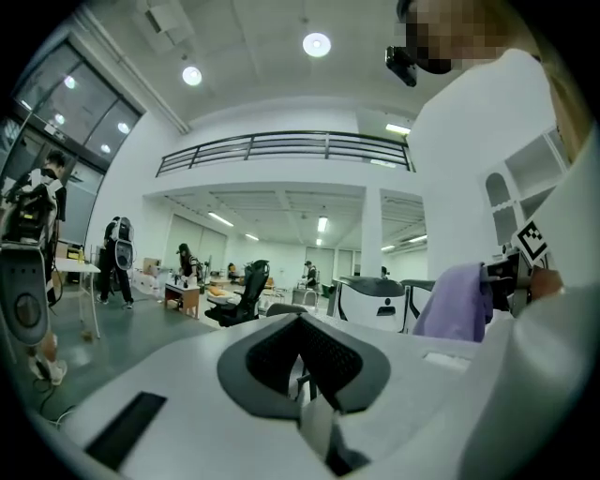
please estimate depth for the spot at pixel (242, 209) 4.17 m.
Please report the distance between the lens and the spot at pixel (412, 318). 1.17 m.
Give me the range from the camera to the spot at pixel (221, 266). 7.16 m.
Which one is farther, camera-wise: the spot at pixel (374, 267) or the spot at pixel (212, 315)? The spot at pixel (374, 267).
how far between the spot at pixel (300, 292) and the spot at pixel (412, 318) 3.84 m.
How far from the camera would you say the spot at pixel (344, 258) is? 6.80 m.
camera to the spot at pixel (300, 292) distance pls 4.70 m.
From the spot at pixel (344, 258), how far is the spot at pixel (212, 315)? 6.25 m.
